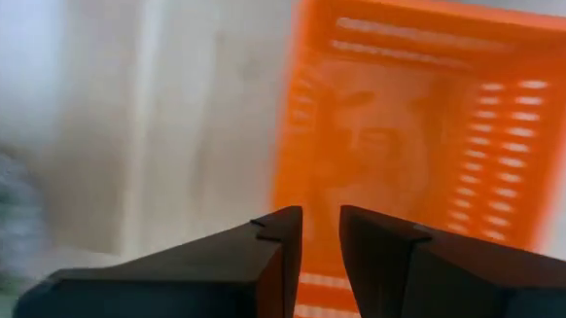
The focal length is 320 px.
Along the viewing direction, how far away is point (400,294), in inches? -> 2.4 inches
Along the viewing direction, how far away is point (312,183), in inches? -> 7.6 inches
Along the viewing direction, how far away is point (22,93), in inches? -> 8.0 inches
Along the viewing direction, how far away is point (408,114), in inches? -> 7.3 inches
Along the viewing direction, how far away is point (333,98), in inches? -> 7.4 inches
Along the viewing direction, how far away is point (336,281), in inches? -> 7.4 inches
